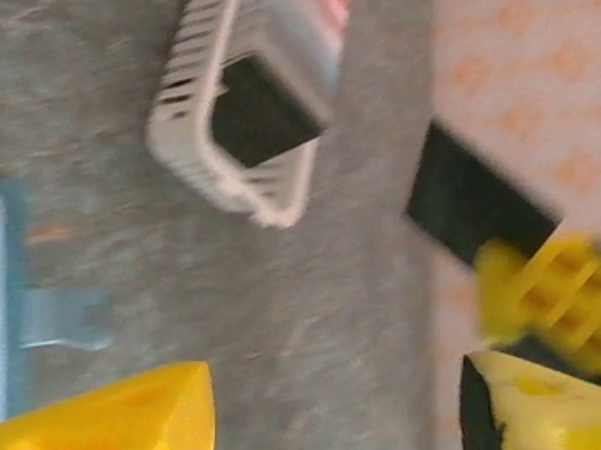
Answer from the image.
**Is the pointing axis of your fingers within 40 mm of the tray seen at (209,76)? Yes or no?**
No.

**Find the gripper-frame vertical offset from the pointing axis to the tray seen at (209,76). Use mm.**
34 mm down.

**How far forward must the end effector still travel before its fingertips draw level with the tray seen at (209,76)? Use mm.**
222 mm.

